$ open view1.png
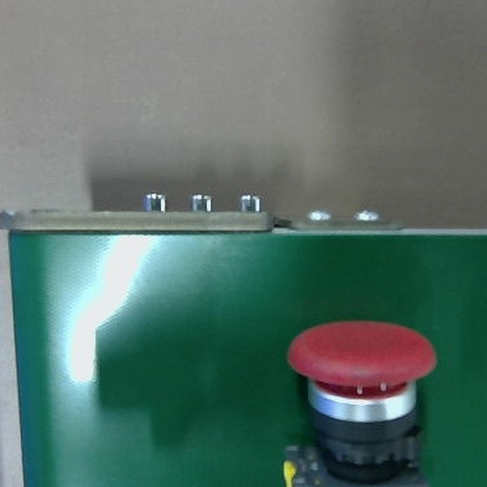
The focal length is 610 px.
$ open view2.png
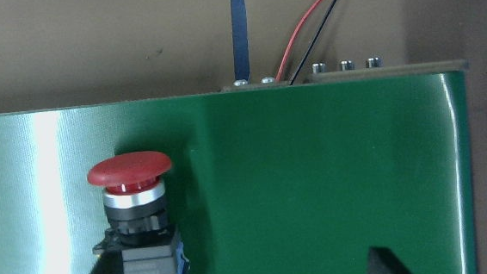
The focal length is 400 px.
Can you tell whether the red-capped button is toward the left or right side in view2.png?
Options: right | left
left
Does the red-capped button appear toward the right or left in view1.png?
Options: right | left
right
